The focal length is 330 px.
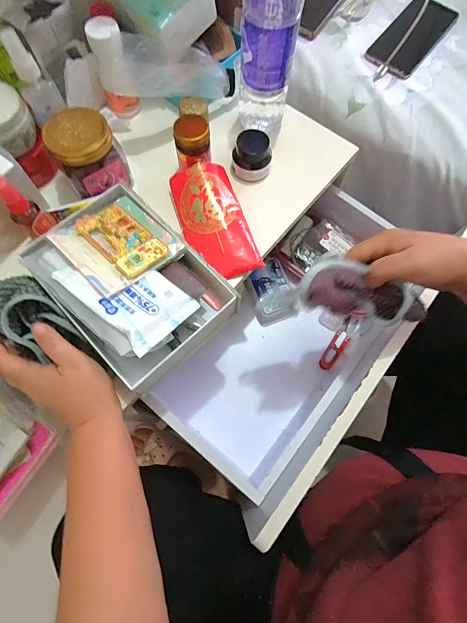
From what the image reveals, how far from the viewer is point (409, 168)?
18.90 inches

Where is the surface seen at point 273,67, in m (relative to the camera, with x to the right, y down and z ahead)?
(0.046, -0.278, 0.378)

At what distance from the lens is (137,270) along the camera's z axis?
0.332m

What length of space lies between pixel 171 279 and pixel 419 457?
34.1 cm

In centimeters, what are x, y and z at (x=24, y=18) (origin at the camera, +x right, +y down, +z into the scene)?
(-23.1, -32.4, 36.7)

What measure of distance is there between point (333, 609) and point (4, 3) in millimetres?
621

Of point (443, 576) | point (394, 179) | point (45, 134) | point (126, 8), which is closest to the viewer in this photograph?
point (443, 576)

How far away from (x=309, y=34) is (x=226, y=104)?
0.171 meters

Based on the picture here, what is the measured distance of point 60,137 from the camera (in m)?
0.360

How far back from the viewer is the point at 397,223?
1.739 feet

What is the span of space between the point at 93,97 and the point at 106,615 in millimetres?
547

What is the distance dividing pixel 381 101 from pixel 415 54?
0.111 meters

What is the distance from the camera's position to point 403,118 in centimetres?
46.2

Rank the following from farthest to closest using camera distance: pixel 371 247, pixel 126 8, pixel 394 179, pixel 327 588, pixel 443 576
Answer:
1. pixel 394 179
2. pixel 126 8
3. pixel 371 247
4. pixel 327 588
5. pixel 443 576

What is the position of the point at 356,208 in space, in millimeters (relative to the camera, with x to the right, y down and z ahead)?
(188, -157, 508)

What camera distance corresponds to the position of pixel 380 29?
1.641 ft

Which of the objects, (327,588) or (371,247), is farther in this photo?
(371,247)

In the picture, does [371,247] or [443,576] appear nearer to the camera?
[443,576]

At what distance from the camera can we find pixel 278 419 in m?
0.495

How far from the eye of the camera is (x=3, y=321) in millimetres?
312

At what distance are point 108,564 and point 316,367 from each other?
372 mm

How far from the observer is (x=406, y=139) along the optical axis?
46.4cm

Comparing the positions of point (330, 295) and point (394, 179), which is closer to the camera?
point (330, 295)
